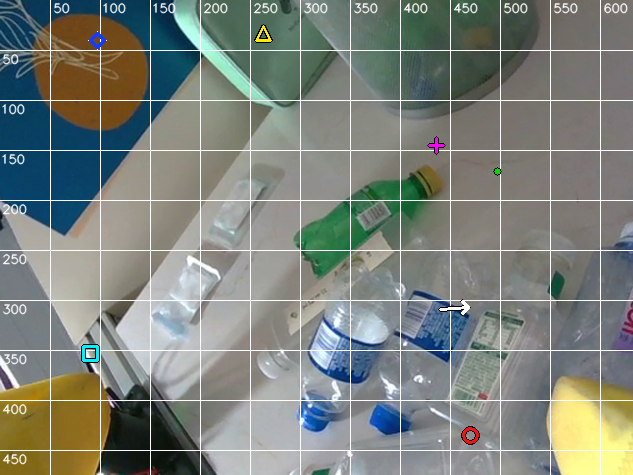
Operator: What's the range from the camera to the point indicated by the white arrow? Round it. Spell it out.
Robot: thirty-seven centimetres
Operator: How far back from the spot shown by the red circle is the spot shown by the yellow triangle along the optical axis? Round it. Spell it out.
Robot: thirty-eight centimetres
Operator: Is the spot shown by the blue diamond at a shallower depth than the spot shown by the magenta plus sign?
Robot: no
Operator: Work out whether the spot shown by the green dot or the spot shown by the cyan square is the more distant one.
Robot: the spot shown by the cyan square
